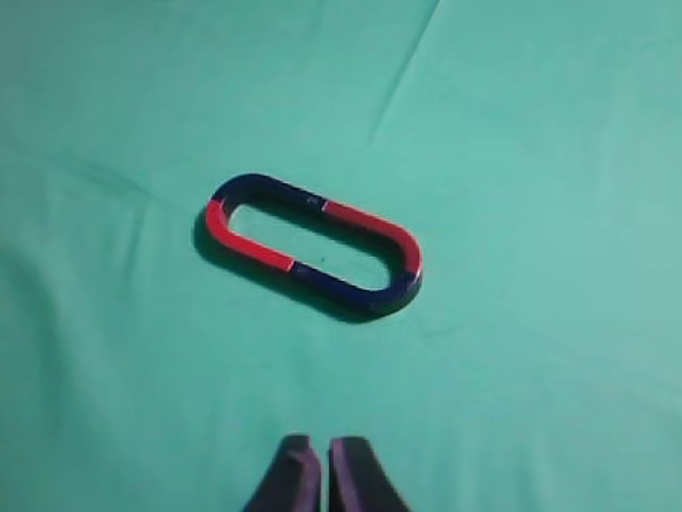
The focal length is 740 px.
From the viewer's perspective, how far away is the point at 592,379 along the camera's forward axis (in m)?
0.456

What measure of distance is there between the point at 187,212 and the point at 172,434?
16.4 centimetres

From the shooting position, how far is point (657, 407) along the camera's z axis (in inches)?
17.50

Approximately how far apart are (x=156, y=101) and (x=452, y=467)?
360 mm

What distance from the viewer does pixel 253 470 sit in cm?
44.3

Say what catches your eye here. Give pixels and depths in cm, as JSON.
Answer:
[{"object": "magnet", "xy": [359, 290], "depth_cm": 47.9}]

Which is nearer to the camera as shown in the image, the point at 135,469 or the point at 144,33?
the point at 135,469

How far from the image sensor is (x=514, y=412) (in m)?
0.454

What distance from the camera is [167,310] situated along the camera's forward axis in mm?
499

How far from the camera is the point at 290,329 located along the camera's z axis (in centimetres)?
48.8

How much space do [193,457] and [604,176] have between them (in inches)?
12.97

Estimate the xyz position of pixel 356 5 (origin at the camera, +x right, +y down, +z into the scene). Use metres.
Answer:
(0.013, -0.203, 0.602)

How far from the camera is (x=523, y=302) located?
0.482 meters

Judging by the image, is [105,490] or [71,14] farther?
[71,14]

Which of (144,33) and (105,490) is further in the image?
(144,33)

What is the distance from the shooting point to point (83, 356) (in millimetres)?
484

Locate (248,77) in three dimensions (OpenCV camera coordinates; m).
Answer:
(-0.074, -0.142, 0.588)

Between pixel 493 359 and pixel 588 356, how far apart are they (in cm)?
5.7
